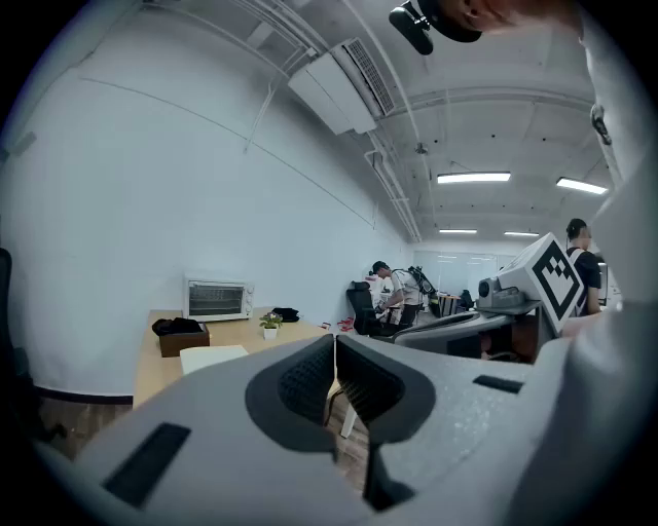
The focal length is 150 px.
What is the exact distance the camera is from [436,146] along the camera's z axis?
2132mm

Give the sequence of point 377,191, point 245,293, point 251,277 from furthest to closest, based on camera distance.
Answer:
1. point 377,191
2. point 251,277
3. point 245,293

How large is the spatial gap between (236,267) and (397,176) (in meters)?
2.802

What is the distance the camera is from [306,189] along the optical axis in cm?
160.2

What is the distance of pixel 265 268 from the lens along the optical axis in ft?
4.242

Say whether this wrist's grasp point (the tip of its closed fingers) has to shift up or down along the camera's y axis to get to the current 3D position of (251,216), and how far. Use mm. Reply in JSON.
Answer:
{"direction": "up", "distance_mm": 409}

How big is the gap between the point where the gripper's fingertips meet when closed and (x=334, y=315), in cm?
222.9

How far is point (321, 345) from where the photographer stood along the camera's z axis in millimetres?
92

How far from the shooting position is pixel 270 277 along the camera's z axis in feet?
4.389

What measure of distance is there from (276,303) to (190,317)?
0.804 meters

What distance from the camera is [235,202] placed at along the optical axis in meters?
1.032

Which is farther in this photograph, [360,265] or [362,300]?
[360,265]

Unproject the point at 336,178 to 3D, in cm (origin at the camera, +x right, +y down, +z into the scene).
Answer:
(7.9, -114.6, 201.4)

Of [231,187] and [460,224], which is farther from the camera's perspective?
[460,224]

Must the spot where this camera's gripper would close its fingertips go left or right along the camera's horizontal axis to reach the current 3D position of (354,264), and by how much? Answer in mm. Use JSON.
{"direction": "right", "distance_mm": 375}

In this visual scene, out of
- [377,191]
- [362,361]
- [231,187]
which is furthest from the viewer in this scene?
[377,191]

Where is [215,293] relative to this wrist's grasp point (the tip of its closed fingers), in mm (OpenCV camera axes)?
(-663, 136, 639)

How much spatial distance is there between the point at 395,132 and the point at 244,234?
295.0 cm

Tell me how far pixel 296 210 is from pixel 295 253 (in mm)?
443

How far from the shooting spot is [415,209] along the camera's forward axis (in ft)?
14.480

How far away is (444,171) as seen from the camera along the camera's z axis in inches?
103.85

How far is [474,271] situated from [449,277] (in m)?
0.864

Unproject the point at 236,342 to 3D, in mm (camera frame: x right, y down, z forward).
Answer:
(-450, 396, 623)

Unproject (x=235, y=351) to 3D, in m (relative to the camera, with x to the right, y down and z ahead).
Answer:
(-0.349, 0.339, 0.468)

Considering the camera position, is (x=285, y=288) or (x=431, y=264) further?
(x=431, y=264)

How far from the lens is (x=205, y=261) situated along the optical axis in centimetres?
89.4

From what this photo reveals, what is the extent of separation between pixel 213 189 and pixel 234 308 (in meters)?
0.837
